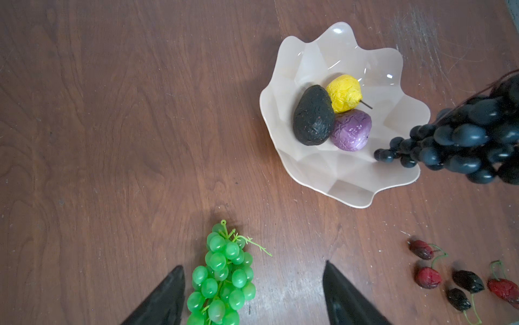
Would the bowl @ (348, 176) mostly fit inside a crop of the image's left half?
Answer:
no
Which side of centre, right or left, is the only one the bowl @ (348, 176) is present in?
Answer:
right
